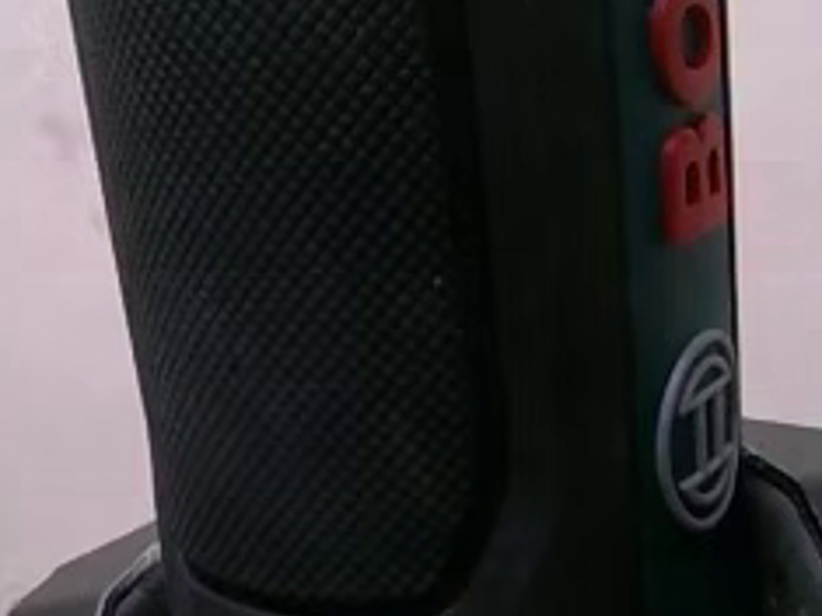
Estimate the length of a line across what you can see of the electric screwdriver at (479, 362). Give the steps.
Actual size ≈ 3.2 cm
Endpoints: (140, 385), (733, 345)
Apparent size = sqrt((733 - 140)^2 + (385 - 345)^2) = 594 px
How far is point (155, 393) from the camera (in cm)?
7.5
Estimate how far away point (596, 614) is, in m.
0.072
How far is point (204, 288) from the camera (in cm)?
7.0
